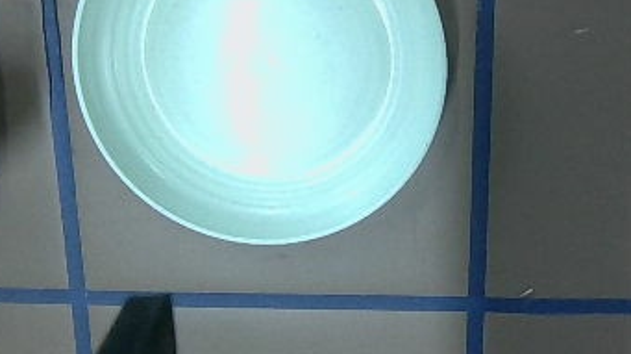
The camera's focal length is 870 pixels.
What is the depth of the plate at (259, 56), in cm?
46.1
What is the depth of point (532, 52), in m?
0.468
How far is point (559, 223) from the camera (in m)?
0.493
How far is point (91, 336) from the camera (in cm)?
52.8
